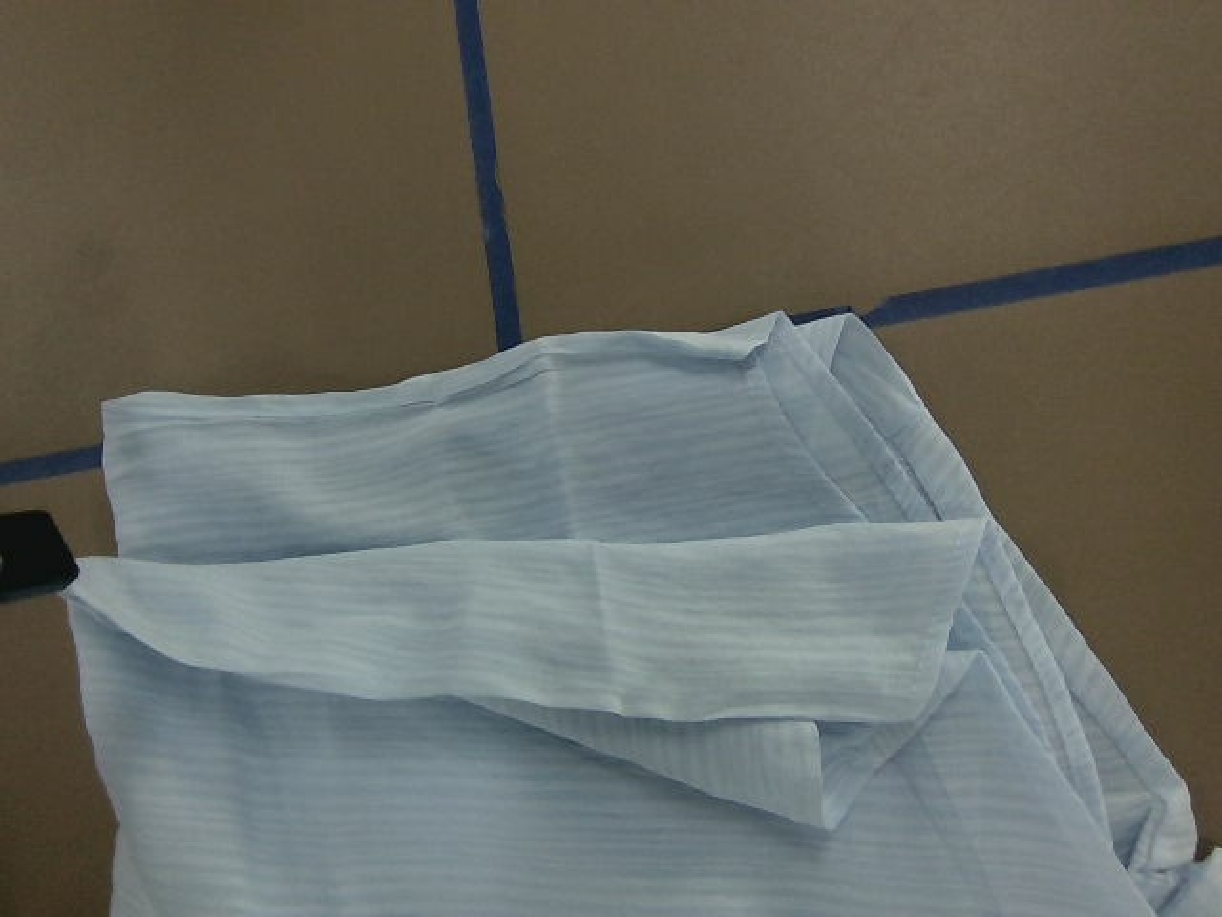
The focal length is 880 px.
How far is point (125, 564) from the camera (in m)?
0.327
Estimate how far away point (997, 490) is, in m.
0.291
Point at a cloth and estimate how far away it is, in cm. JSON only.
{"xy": [621, 621], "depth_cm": 29.9}
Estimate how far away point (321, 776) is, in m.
0.314
